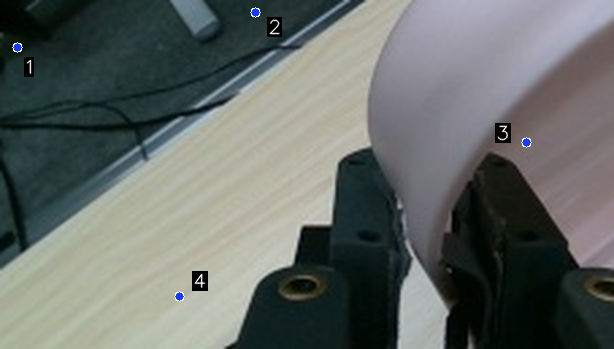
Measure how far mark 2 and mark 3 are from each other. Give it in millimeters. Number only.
1347
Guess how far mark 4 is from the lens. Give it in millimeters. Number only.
395
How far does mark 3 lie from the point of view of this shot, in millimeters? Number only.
158
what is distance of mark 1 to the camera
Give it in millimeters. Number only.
1683
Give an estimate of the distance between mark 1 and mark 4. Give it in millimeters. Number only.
1527
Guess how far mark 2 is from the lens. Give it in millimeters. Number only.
1436
